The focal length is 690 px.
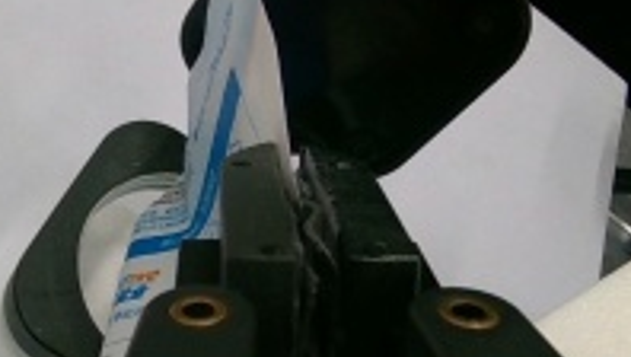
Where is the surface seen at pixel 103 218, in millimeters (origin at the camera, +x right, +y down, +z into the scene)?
(-56, 10, 175)

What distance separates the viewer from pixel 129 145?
0.610 feet

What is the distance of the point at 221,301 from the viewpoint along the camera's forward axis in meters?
0.078

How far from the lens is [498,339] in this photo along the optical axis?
0.248 feet

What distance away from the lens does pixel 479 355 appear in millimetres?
72

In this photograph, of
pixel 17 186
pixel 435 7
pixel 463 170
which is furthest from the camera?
pixel 463 170

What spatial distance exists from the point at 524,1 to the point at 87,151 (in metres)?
0.174

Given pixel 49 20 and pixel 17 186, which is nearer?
pixel 17 186

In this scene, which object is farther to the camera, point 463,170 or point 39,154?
point 463,170

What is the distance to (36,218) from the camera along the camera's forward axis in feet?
0.807

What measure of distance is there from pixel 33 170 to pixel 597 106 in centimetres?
36.3

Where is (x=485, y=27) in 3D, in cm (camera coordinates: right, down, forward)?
(3.9, -3.6, 17.1)

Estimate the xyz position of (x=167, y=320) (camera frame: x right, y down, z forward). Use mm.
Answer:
(-16, 15, 74)

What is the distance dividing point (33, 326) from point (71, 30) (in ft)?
0.569

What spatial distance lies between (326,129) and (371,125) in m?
0.012

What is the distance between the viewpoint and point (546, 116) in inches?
17.29

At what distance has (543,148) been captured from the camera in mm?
425

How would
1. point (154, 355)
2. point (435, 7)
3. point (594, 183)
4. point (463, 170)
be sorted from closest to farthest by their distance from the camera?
point (154, 355)
point (435, 7)
point (463, 170)
point (594, 183)

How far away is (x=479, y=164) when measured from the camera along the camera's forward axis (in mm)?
390

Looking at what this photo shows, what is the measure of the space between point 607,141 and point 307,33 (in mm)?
336

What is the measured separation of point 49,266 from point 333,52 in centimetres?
8.9

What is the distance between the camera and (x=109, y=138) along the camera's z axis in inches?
7.24

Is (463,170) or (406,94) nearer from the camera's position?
(406,94)
